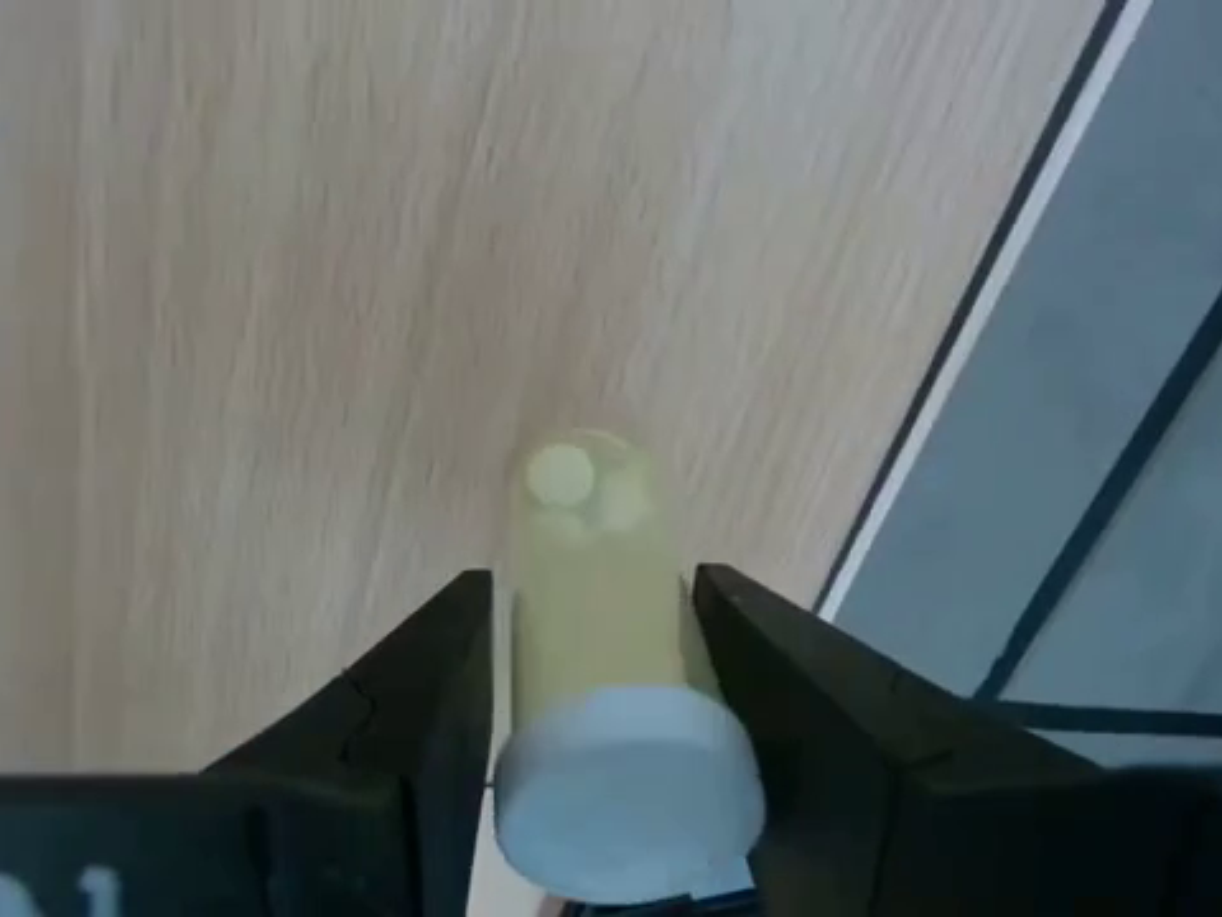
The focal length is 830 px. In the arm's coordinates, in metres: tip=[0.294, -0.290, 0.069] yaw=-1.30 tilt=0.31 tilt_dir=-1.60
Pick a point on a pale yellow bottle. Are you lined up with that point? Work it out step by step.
Pale yellow bottle: at (625, 798)
Where the gripper would land: (595, 604)
Gap right in the picture ≈ -0.010 m, after correcting for the viewing angle (in raw pixels, the point is right of the landing spot)
Gap up in the picture ≈ 0.003 m
Picture right, in the arm's axes = (cos(yaw), sin(yaw)) = (cos(-1.30), sin(-1.30)) = (0.267, -0.964)
Picture up, in the arm's axes = (-sin(yaw), cos(yaw)) = (0.964, 0.267)
Move = gap right · picture right + gap up · picture up = -0.010 · (0.267, -0.964) + 0.003 · (0.964, 0.267) = (0.000, 0.010) m
Target = tip + move = (0.294, -0.290) + (0.000, 0.010) = (0.294, -0.280) m
Distance to move = √(0.000² + 0.010²) = 0.010 m
Lined up (within 0.02 m)? 0.010 < 0.02, so yes
